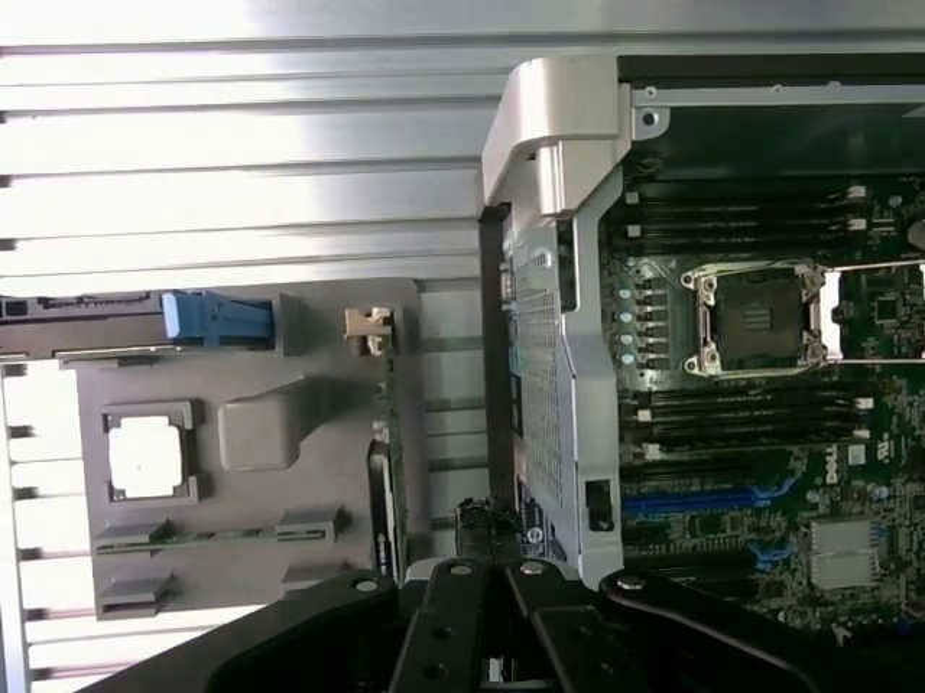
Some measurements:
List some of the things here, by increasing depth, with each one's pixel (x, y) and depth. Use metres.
1. open computer chassis: [711, 279]; 0.362 m
2. green motherboard: [766, 338]; 0.369 m
3. gray foam tray: [331, 467]; 0.370 m

